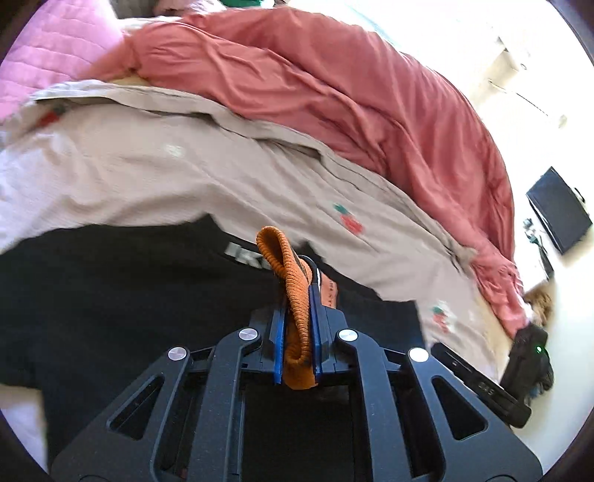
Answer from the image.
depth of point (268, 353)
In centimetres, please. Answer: about 7.1 cm
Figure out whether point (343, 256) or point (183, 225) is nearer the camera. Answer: point (183, 225)
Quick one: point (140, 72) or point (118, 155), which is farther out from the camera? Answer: point (140, 72)
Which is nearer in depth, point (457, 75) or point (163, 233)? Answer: point (163, 233)
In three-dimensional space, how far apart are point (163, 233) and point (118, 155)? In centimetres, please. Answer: about 15.3 cm
